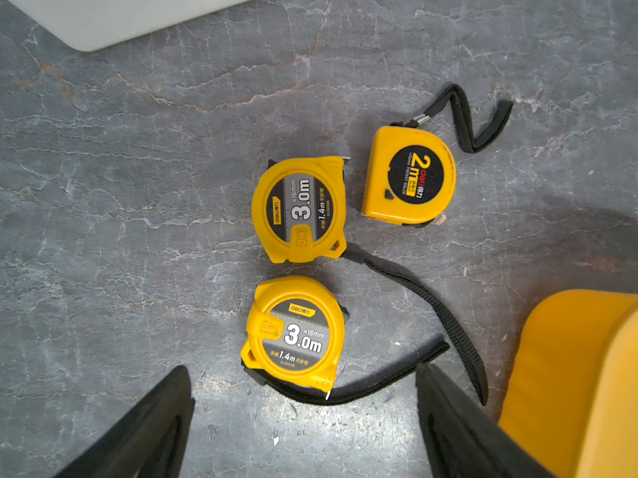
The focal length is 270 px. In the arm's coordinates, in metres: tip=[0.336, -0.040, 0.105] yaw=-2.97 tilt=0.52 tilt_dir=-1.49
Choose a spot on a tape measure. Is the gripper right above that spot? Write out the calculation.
Tape measure: at (295, 326)
Going straight down, the gripper lands at: (295, 328)
Error right in the image ≈ 0.000 m
Error up in the image ≈ 0.001 m
Image right, in the arm's axes = (cos(yaw), sin(yaw)) = (cos(-2.97), sin(-2.97)) = (-0.985, -0.171)
Image up, in the arm's axes = (-sin(yaw), cos(yaw)) = (0.171, -0.985)
Move = error right × image right + error up × image up = 0.000 × (-0.985, -0.171) + 0.001 × (0.171, -0.985) = (0.000, -0.001) m
Goal = tip + move = (0.336, -0.040) + (0.000, -0.001) = (0.336, -0.041) m
Distance to move = √(0.000² + (-0.001)²) = 0.001 m
Lined up (within 0.02 m)? 0.001 < 0.02, so yes
